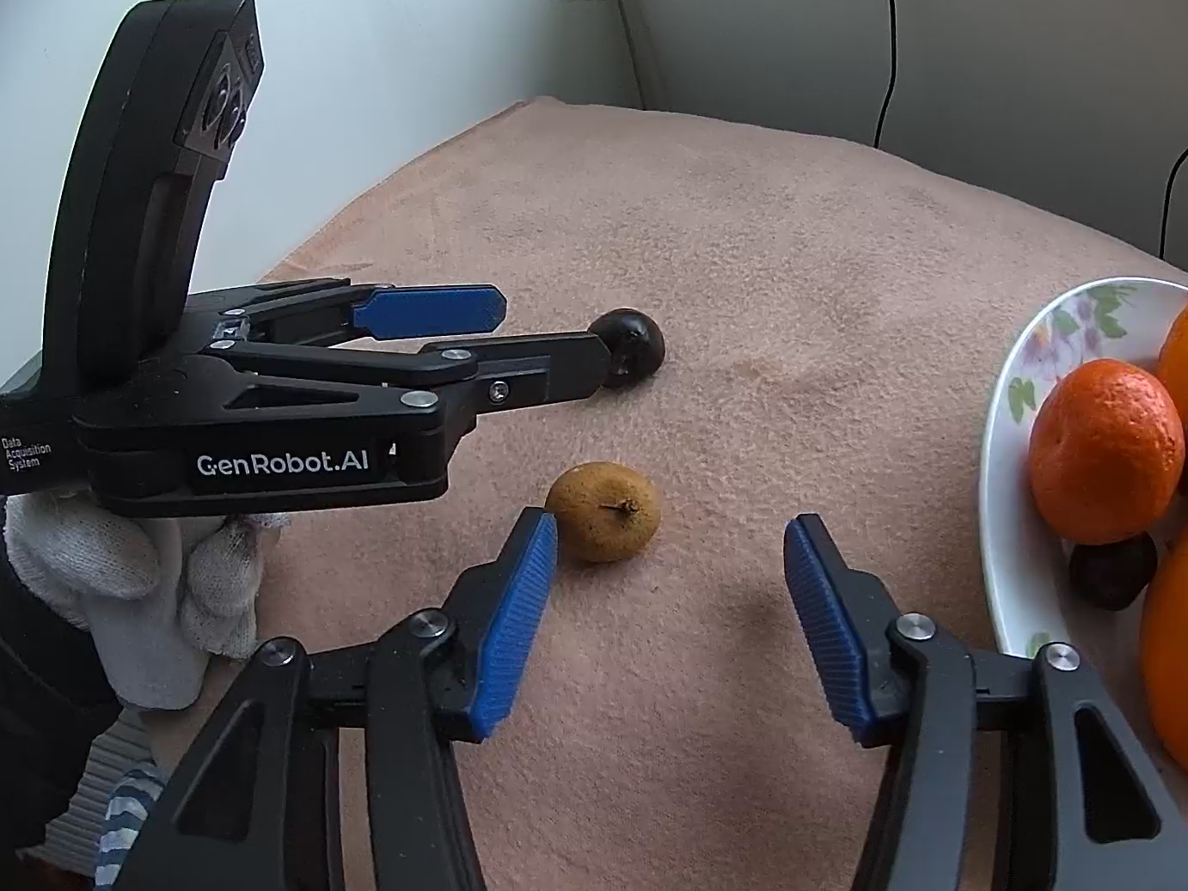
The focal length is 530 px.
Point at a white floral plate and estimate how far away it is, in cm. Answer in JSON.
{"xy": [1035, 558], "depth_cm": 9.4}
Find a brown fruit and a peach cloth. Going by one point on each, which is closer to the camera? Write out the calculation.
Brown fruit: pixel (605, 507), depth ≈ 12.7 cm
Peach cloth: pixel (671, 798), depth ≈ 9.4 cm
Depths: 9.4 < 12.7
Closer to the camera: peach cloth
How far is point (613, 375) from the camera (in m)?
0.174
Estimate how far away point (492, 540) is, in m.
0.147
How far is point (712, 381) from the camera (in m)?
0.172
